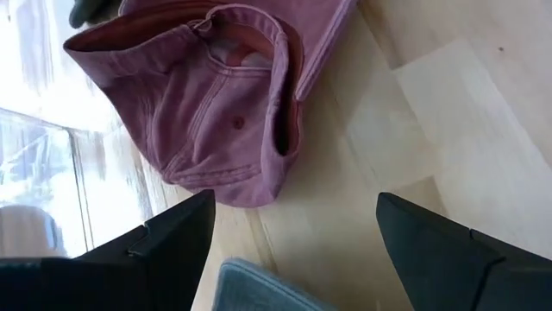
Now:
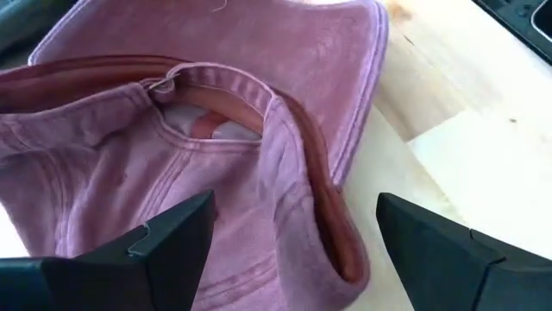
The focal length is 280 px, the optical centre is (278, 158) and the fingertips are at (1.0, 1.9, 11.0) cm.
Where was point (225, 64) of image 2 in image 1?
[250, 4]
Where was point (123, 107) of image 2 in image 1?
[177, 43]
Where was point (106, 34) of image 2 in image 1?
out of view
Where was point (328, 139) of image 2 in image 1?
[303, 66]
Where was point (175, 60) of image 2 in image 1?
[214, 2]
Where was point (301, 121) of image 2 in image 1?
[292, 52]
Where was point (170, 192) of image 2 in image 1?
[211, 105]
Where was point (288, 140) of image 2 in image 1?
[280, 67]
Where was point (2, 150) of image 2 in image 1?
[110, 74]
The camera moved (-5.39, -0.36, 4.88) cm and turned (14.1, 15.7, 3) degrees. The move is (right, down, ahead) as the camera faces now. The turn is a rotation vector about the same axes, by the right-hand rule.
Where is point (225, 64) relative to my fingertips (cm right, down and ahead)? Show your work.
Match in image 1: (250, 4)
Lens distortion: small
With the camera's turn undone = (250, 4) rotated by (-14.1, -15.7, -3) degrees = (169, 81)
Shift in x = 169 - 225 = -56 px
Pixels from centre = 169 - 278 = -109 px
Depth = (focal length · move right - pixels from centre · move ahead) / shift = (280 · (-5.39) - (-109) · 4.88) / (-56) = (-1509.2 - (-531.92)) / (-56) = -977.28 / (-56) = 17.5 cm
Right of the camera = (x - centre x) · depth / focal length = (225 - 278) · 17.5 / 280 = -3.3 cm
Down from the camera = (y - centre y) · depth / focal length = (64 - 158) · 17.5 / 280 = -5.9 cm
From the fingertips = (right, down, depth) - fingertips = (-3.3, -5.9, 17.5) - (1.0, 1.9, 11.0) = (-4.3, -7.8, 6.5) cm
Is that point where the fingertips would close? no
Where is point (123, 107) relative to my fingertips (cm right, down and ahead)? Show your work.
Match in image 1: (177, 43)
Lens distortion: small
With the camera's turn undone = (177, 43) rotated by (-14.1, -15.7, -3) degrees = (84, 115)
Shift in x = 84 - 123 = -39 px
Pixels from centre = 84 - 278 = -194 px
Depth = (focal length · move right - pixels from centre · move ahead) / shift = (280 · (-5.39) - (-194) · 4.88) / (-39) = (-1509.2 - (-946.72)) / (-39) = -562.48 / (-39) = 14.4 cm
Right of the camera = (x - centre x) · depth / focal length = (123 - 278) · 14.4 / 280 = -8.0 cm
Down from the camera = (y - centre y) · depth / focal length = (107 - 158) · 14.4 / 280 = -2.6 cm
From the fingertips = (right, down, depth) - fingertips = (-8.0, -2.6, 14.4) - (1.0, 1.9, 11.0) = (-9.0, -4.5, 3.4) cm
Is that point where the fingertips would close? no
